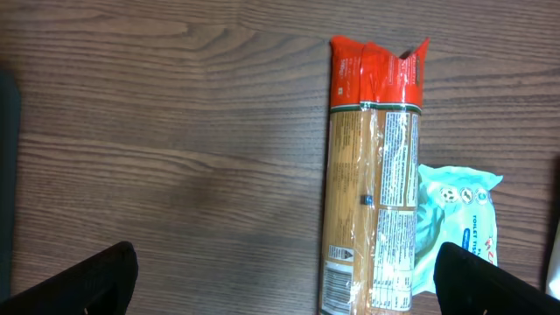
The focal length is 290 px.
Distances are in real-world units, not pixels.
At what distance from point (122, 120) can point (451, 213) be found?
12.41 inches

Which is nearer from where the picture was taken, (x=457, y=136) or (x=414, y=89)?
(x=414, y=89)

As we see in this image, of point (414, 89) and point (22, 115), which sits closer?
point (414, 89)

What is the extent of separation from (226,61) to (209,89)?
3.2 cm

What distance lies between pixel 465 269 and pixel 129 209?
281 millimetres

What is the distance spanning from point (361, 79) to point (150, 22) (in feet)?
0.69

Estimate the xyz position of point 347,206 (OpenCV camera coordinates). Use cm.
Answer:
(5.4, 3.9, 23.5)

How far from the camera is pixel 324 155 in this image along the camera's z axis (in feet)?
0.90

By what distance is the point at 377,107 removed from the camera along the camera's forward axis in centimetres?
23.2

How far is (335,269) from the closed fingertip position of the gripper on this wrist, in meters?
0.16

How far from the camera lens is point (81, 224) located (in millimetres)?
275

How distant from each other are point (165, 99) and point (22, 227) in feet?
0.62

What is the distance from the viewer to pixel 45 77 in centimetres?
27.5

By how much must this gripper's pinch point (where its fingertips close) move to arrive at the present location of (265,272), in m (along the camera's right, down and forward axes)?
(-0.015, 0.076, 0.178)

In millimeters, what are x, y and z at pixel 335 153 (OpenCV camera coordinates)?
(46, -4, 246)

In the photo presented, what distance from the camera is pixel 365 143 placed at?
0.23 metres

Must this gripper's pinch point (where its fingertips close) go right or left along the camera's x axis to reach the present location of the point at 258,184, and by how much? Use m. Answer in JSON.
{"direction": "left", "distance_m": 0.021}

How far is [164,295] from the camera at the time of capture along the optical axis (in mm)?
274

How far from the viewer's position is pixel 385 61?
9.43 inches

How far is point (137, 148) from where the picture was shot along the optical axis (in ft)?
0.90

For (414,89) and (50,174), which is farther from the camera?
(50,174)

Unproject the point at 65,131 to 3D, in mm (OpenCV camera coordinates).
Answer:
(-212, -26, 275)

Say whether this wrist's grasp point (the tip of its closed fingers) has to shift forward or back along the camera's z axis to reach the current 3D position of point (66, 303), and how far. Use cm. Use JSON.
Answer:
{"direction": "back", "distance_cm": 3.1}

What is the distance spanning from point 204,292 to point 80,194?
15.4 cm

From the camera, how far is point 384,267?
0.746 feet
